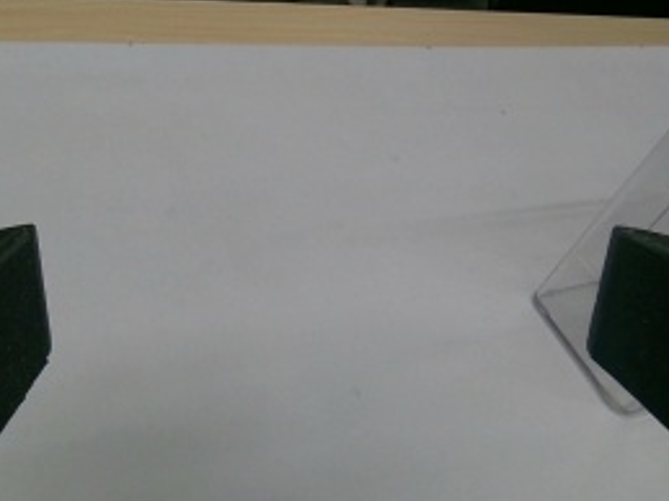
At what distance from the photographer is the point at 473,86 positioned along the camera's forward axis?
364 mm

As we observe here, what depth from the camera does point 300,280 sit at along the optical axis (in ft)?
0.732

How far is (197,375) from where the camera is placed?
184 mm

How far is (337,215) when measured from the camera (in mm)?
253

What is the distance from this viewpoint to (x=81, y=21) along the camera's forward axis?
0.334 m

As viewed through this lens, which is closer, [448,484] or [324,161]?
[448,484]

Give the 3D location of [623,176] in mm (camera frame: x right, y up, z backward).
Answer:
(164, 42, -334)

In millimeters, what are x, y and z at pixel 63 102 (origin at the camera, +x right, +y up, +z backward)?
(-130, 71, -255)

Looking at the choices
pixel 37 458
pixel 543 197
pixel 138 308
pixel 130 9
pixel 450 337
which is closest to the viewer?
pixel 37 458

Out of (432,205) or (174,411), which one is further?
(432,205)

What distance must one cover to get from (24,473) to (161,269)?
0.273ft

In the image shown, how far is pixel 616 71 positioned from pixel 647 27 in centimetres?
18.8

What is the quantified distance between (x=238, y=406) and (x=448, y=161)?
0.181 m

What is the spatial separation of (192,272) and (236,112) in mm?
109

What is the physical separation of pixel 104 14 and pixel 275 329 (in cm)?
26.5

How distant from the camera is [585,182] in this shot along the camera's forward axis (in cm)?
32.2

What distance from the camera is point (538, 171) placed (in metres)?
0.318

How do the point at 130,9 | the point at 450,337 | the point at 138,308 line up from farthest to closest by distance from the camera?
the point at 130,9
the point at 450,337
the point at 138,308

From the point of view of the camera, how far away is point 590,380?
228 millimetres

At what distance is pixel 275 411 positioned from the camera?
0.183 m

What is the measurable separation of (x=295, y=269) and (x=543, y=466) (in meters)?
0.112

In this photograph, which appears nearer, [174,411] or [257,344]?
[174,411]

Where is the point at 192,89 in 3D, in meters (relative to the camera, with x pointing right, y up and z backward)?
(-0.076, 0.086, -0.289)
